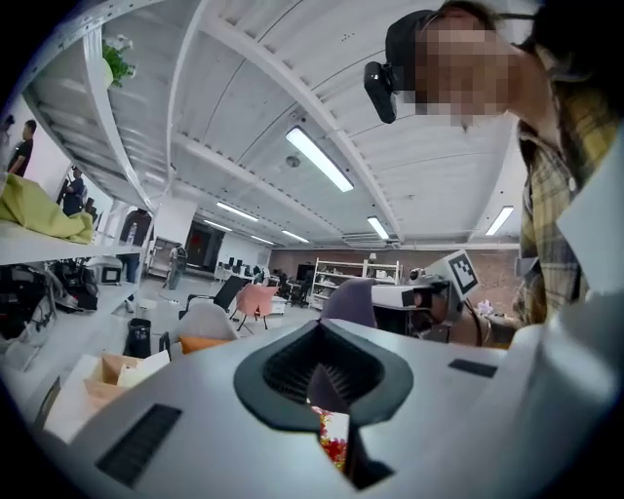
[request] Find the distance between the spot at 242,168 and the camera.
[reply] Maybe 245.5cm.
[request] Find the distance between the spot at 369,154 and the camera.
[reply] Maybe 178.2cm.
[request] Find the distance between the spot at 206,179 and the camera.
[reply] Maybe 293.6cm.
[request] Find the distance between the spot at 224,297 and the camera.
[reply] Maybe 147.2cm.
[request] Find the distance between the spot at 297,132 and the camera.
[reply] Maybe 129.3cm.
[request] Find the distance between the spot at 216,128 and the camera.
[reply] Maybe 157.3cm.
